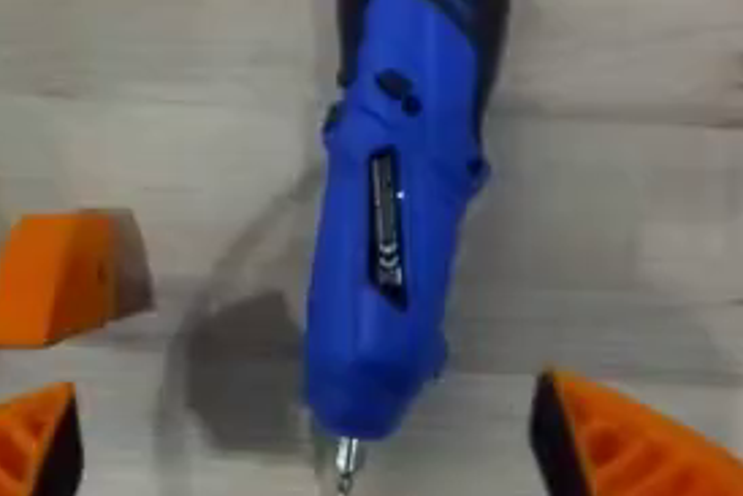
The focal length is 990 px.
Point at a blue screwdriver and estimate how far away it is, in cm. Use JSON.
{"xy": [424, 4], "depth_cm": 31.3}
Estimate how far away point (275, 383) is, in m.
0.369
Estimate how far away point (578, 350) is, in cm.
36.1
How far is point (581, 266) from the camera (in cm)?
35.7
